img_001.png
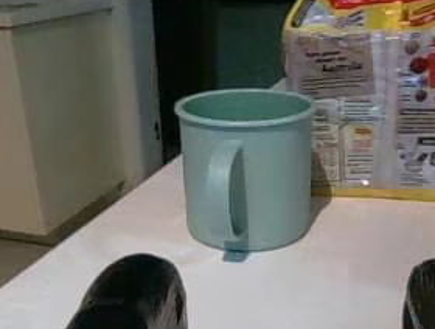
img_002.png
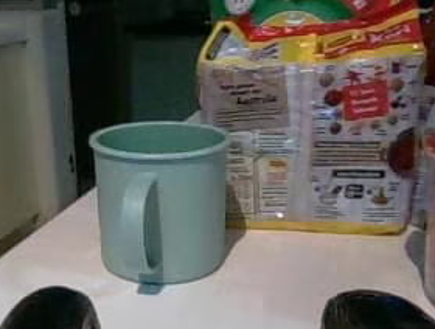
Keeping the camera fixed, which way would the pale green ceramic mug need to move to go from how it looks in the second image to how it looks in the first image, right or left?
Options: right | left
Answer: right
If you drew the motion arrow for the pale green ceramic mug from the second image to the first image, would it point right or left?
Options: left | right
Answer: right
